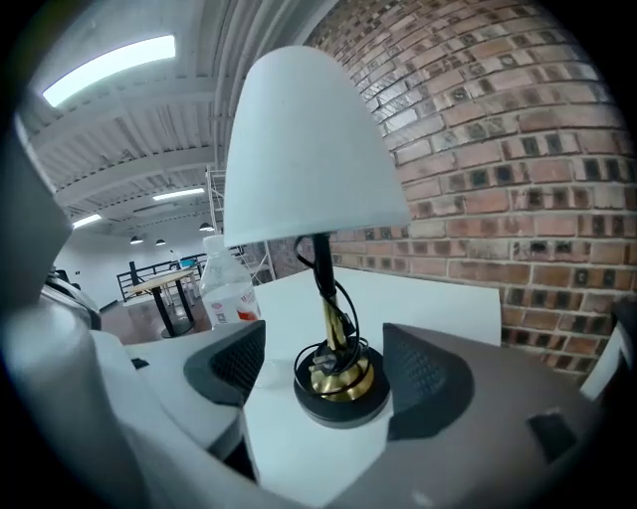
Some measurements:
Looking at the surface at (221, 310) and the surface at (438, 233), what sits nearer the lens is the surface at (221, 310).
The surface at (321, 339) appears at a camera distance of 28 centimetres.
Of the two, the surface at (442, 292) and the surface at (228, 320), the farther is the surface at (442, 292).
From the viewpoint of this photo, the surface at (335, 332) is 15 centimetres away.
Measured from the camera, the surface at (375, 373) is 16 centimetres away.
